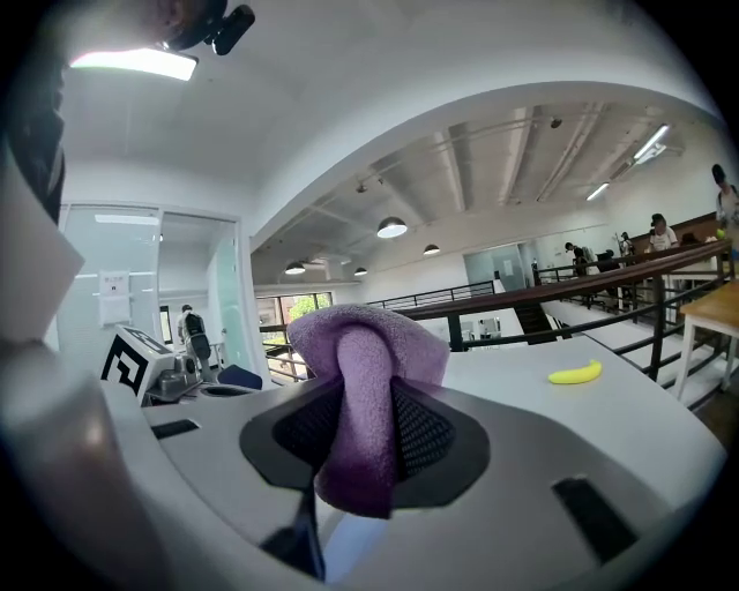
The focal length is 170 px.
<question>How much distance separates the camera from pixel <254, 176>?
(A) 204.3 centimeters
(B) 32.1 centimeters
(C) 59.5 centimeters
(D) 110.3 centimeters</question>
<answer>(A) 204.3 centimeters</answer>
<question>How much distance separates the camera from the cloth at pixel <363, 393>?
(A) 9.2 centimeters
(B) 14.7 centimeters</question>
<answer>(A) 9.2 centimeters</answer>
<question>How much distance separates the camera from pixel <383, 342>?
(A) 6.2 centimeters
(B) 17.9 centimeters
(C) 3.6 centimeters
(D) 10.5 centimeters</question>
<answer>(D) 10.5 centimeters</answer>
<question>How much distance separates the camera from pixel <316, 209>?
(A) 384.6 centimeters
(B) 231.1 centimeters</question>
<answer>(A) 384.6 centimeters</answer>
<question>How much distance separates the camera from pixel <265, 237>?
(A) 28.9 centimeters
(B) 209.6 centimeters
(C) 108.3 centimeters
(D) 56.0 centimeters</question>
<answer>(B) 209.6 centimeters</answer>
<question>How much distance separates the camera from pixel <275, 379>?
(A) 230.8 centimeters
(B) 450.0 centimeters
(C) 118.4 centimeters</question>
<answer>(A) 230.8 centimeters</answer>
